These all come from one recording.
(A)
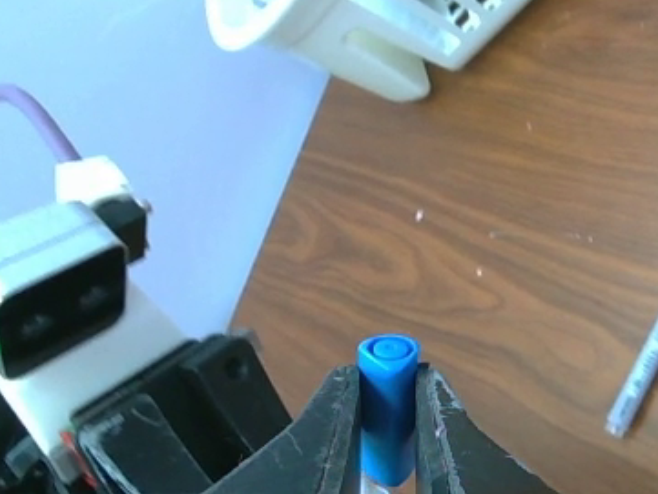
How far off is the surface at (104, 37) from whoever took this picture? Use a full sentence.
The distance from the camera to the surface at (104, 37) is 66.3 cm.

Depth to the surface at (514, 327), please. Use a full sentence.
Relative to the camera, the surface at (514, 327) sits at a depth of 43.0 cm.

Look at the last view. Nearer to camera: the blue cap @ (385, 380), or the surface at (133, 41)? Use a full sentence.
When the blue cap @ (385, 380) and the surface at (133, 41) are compared by distance to the camera, the closer is the blue cap @ (385, 380).

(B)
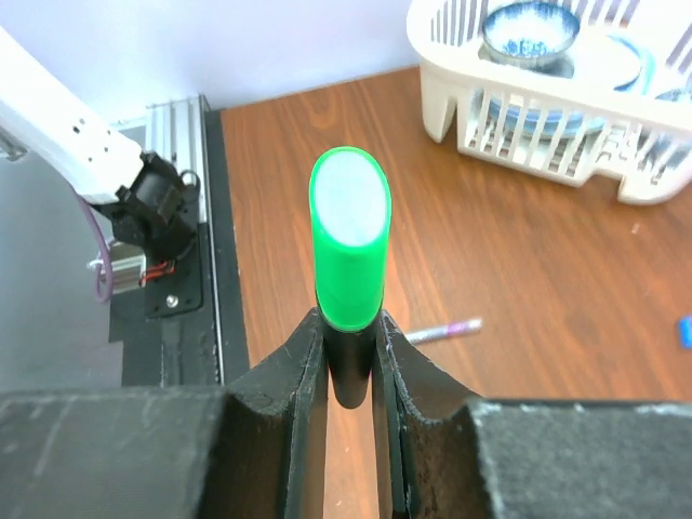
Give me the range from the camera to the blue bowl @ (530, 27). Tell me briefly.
The blue bowl @ (530, 27) is at a depth of 57.8 cm.

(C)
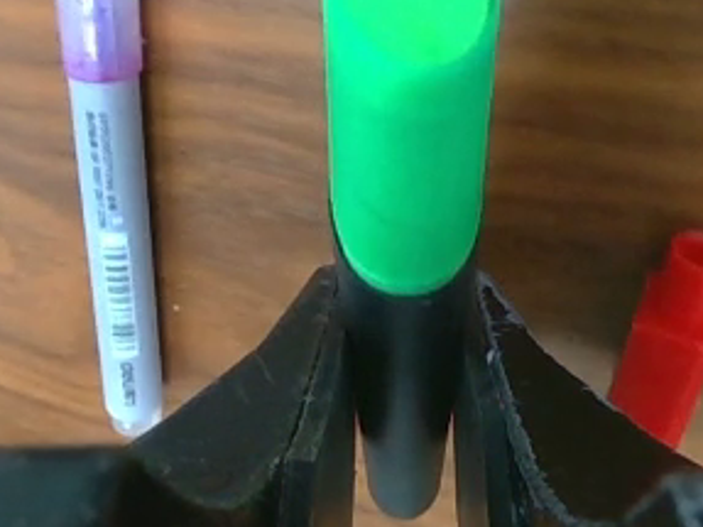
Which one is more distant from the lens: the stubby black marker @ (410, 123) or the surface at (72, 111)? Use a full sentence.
Comparing the stubby black marker @ (410, 123) with the surface at (72, 111), the object at greater depth is the surface at (72, 111).

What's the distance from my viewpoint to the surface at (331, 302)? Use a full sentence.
The distance between the lens and the surface at (331, 302) is 12.5 cm.

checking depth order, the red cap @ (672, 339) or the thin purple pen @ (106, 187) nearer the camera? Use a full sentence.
When the red cap @ (672, 339) and the thin purple pen @ (106, 187) are compared by distance to the camera, the closer is the red cap.

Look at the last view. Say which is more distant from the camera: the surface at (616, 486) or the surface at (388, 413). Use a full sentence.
Comparing how far the surface at (616, 486) and the surface at (388, 413) are from the camera, the farther is the surface at (388, 413).

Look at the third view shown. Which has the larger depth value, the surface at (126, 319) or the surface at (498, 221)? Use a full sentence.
Between the surface at (126, 319) and the surface at (498, 221), the more distant from the lens is the surface at (126, 319).

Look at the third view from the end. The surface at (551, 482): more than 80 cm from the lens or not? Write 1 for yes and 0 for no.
0

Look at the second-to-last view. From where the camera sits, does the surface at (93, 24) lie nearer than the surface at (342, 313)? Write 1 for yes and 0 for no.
0

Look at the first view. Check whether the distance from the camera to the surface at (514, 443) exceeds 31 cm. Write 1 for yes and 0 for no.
1

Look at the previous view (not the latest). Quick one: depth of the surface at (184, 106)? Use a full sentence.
The z-distance from the camera to the surface at (184, 106) is 70.1 cm.

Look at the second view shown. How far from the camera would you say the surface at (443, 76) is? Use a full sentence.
The distance from the camera to the surface at (443, 76) is 48.4 cm.

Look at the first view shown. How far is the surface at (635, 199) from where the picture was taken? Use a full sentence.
The z-distance from the camera to the surface at (635, 199) is 38.8 cm.

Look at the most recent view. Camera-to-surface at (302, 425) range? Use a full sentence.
The surface at (302, 425) appears at a camera distance of 8.9 cm.

